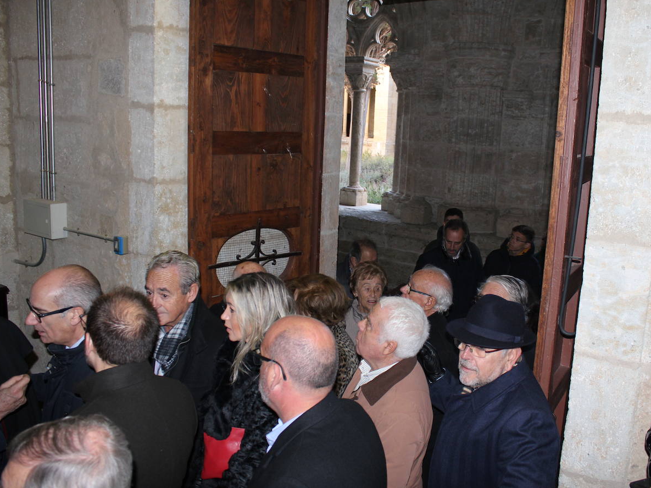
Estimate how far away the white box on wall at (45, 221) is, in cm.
426.2
